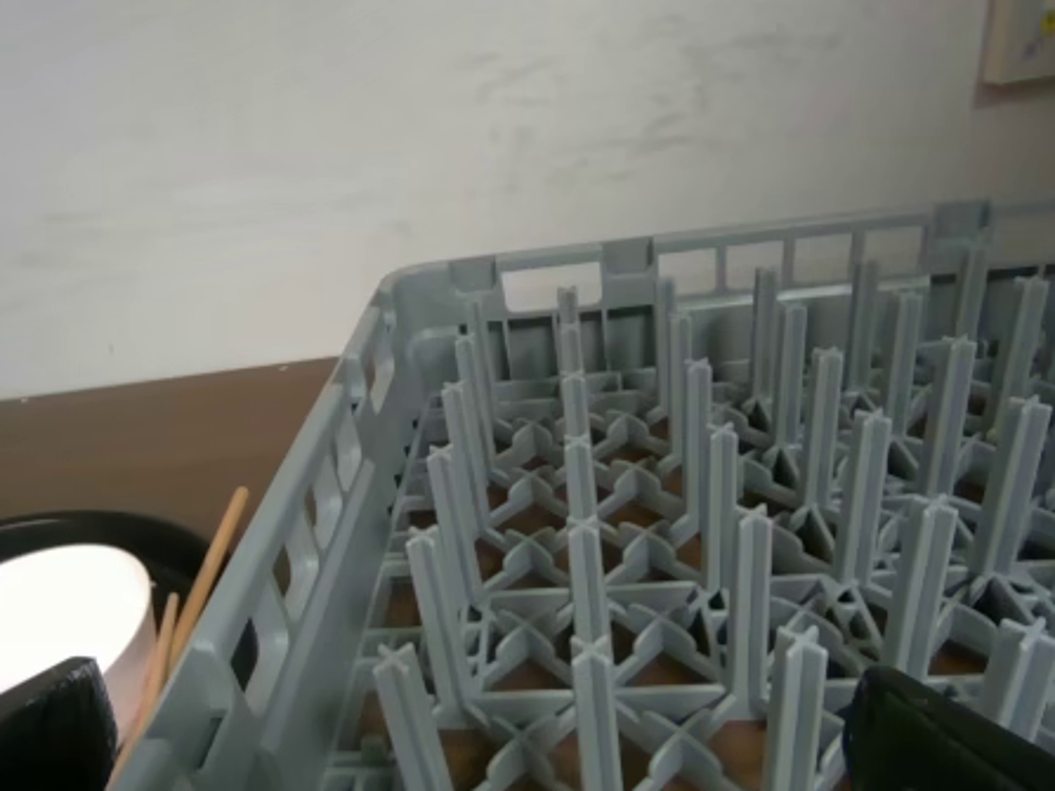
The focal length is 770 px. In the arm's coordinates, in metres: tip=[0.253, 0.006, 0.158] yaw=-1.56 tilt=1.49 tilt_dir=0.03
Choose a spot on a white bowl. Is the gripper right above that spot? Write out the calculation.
White bowl: pixel (53, 610)
Going straight down, the gripper lands: below the image
Offset right in the image ≈ -0.219 m
Offset up in the image ≈ 0.198 m
Image right, in the arm's axes = (cos(yaw), sin(yaw)) = (cos(-1.56), sin(-1.56)) = (0.011, -1.000)
Image up, in the arm's axes = (-sin(yaw), cos(yaw)) = (1.000, 0.011)
Move = offset right × image right + offset up × image up = -0.219 × (0.011, -1.000) + 0.198 × (1.000, 0.011) = (0.196, 0.221) m
New position = tip + move = (0.253, 0.006) + (0.196, 0.221) = (0.449, 0.227) m
Distance to move = √(0.196² + 0.221²) = 0.295 m
Lined up (within 0.02 m)? 0.295 ≥ 0.02, so no
